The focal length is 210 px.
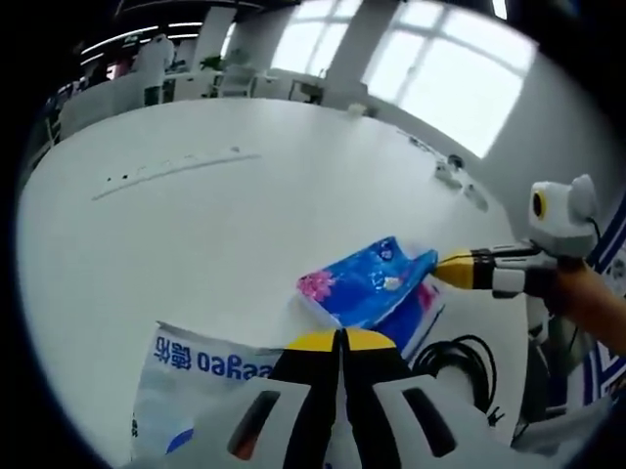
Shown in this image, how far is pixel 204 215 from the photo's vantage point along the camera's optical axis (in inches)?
7.34

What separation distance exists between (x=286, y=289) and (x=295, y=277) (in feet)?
0.054

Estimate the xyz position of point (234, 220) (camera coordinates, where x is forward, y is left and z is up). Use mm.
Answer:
(197, 103, 20)

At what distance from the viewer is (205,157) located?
0.854 ft

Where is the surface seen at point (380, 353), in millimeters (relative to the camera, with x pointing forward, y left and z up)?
(77, -20, -48)

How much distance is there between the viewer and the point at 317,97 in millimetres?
2178

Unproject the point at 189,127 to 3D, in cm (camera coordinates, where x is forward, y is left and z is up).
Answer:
(32.6, 32.0, 25.0)

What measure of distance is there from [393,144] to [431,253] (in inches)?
29.57

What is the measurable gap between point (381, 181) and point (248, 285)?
1.124ft

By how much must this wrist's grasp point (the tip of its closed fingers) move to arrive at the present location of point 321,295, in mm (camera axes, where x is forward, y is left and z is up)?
(29, 6, 8)

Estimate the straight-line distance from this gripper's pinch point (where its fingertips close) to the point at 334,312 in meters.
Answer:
0.020

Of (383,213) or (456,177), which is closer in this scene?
(383,213)

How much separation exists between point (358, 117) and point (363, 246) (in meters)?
1.097

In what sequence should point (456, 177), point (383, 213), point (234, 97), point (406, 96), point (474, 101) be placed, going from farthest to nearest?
point (234, 97) → point (406, 96) → point (474, 101) → point (456, 177) → point (383, 213)

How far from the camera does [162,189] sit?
0.186m

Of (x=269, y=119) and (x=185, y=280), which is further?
(x=269, y=119)

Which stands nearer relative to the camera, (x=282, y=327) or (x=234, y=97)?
(x=282, y=327)

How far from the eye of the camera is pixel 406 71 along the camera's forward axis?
65.68 inches

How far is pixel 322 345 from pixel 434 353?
133 mm

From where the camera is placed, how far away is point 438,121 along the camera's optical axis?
1.700m

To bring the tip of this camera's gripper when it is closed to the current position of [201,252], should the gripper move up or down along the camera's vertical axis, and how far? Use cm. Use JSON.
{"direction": "up", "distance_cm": 3.9}

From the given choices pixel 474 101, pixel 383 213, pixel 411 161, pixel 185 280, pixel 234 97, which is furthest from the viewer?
pixel 234 97

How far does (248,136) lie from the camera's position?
1.193 ft

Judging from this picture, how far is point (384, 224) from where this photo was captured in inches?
11.46

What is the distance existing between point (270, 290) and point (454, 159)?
1.426m

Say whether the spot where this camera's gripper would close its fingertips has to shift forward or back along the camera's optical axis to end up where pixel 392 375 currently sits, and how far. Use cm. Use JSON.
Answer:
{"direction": "back", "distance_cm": 6.2}

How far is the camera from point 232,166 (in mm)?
265
